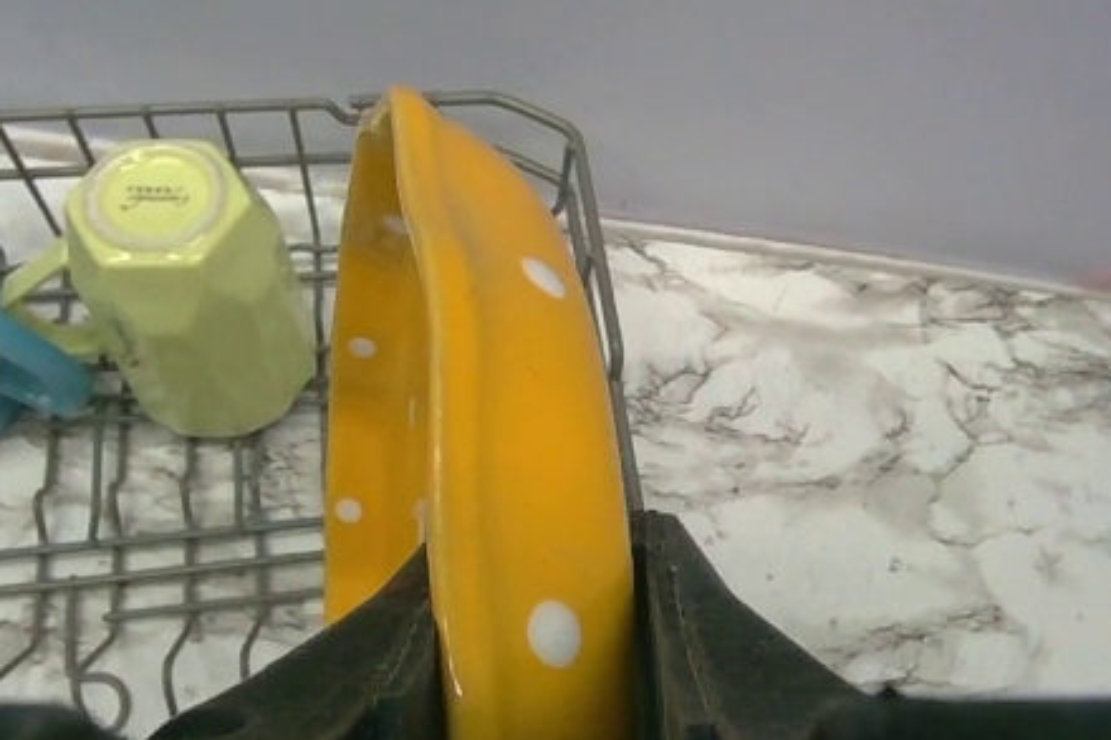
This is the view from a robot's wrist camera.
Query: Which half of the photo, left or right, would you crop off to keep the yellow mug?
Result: right
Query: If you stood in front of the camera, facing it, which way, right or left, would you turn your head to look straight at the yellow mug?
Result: right
